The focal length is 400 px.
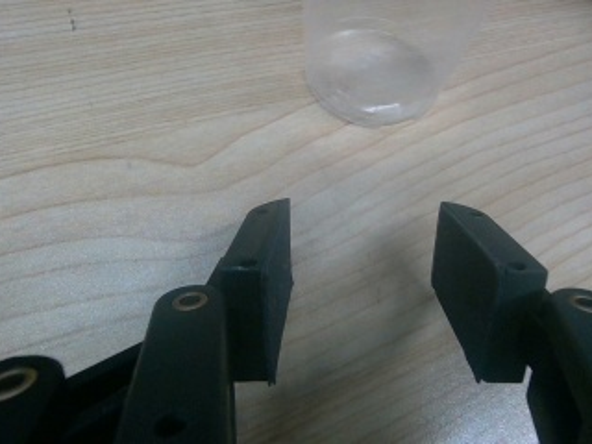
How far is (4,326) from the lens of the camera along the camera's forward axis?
105 millimetres

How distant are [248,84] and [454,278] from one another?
96 mm

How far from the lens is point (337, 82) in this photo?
5.61 inches

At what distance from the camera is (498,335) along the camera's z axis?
0.233 feet

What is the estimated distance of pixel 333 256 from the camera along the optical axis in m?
0.115

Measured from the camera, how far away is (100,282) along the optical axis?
0.361 ft

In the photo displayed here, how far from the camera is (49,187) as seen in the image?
0.121 m

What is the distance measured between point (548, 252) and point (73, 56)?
0.556 ft

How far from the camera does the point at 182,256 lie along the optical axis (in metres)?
0.114

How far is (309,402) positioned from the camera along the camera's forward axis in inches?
3.85

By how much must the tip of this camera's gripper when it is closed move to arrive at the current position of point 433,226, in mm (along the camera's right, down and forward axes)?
(23, -6, 7)

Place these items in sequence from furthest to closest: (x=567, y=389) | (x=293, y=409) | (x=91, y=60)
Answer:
(x=91, y=60)
(x=293, y=409)
(x=567, y=389)

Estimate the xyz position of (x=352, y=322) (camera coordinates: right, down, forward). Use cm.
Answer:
(1.5, 2.7, 10.6)

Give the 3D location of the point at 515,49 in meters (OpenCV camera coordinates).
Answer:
(0.089, -0.070, 0.156)

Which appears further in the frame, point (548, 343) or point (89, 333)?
point (89, 333)

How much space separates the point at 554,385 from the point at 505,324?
1.3cm

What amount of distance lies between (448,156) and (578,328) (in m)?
0.084

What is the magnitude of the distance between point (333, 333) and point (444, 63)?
111mm

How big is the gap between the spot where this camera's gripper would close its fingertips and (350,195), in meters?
0.019

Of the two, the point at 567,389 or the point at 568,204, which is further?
the point at 568,204

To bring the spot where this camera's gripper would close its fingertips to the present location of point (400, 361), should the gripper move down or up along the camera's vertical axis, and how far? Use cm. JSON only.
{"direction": "down", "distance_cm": 2.9}

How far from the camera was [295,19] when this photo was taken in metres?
0.157

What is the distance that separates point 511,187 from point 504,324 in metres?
0.072

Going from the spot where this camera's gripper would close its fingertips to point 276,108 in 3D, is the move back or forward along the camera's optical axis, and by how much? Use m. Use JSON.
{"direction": "forward", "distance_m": 0.025}

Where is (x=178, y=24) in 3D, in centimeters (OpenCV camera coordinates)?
(-4.3, -7.3, 15.3)

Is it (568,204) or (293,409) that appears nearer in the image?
(293,409)

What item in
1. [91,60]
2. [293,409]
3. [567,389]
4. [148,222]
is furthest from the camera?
[91,60]
